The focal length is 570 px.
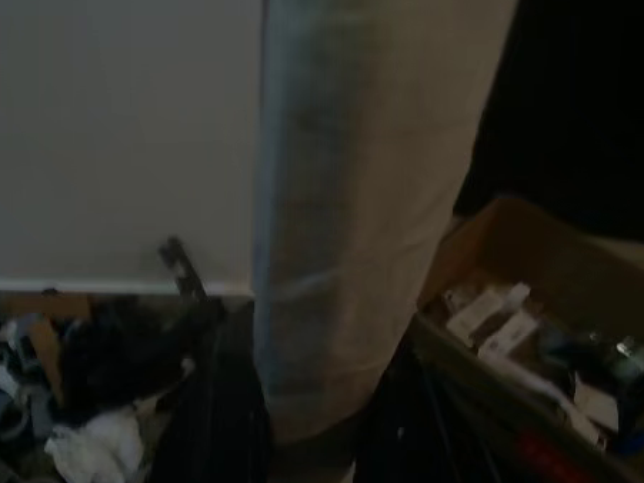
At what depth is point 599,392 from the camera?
539 millimetres

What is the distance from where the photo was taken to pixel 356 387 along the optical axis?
0.237 feet

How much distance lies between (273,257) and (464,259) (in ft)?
1.89

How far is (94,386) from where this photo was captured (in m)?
0.48

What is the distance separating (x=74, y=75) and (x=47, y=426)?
0.32 m

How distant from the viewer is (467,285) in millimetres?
624

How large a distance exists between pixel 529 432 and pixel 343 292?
46.0 centimetres

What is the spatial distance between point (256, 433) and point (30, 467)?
1.735ft

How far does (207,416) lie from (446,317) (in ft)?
1.81

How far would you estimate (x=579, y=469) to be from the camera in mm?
447

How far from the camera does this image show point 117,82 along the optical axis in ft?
1.36

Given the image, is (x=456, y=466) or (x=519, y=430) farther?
(x=519, y=430)

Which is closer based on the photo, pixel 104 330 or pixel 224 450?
pixel 224 450

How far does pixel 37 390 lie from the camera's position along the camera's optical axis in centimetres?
52.2

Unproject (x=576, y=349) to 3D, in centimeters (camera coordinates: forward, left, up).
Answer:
(56.7, -24.2, -10.4)

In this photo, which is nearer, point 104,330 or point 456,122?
point 456,122

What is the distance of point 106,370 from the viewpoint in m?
0.49

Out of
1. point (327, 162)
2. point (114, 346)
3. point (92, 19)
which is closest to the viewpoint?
point (327, 162)

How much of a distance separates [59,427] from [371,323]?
0.52 meters

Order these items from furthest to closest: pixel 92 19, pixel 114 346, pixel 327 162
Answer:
pixel 114 346 > pixel 92 19 > pixel 327 162

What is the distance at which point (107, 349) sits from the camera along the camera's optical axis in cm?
51.4

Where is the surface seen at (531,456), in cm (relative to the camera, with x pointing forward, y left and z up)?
(47.9, -17.2, -17.7)

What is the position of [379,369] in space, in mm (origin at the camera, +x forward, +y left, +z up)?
(72, -7, -16)
